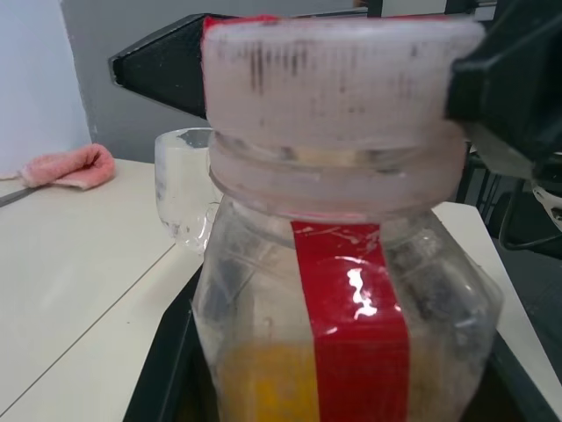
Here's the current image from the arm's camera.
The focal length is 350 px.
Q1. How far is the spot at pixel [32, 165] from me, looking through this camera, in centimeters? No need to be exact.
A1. It's 54 centimeters away.

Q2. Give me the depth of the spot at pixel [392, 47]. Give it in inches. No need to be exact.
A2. Roughly 2 inches from the viewpoint.

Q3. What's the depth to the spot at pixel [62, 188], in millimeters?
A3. 544 millimeters, roughly.

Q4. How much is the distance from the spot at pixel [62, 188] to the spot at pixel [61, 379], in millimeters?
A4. roughly 387 millimeters

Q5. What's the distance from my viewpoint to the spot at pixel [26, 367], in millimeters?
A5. About 254 millimeters.

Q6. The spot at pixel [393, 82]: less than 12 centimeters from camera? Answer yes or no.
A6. yes

